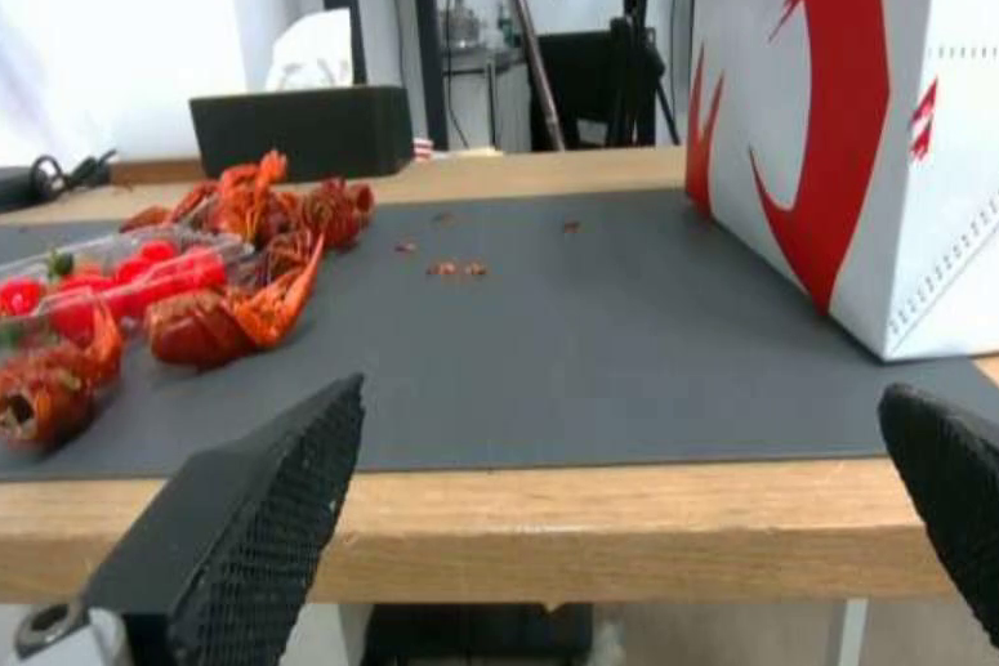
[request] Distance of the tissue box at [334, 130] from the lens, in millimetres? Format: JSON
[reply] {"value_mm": 737}
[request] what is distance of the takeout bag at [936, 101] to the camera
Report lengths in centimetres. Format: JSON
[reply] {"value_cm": 24.6}
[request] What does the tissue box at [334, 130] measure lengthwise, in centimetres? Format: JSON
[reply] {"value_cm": 24.6}
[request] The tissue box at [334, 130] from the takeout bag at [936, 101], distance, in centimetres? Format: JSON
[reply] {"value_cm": 65.9}
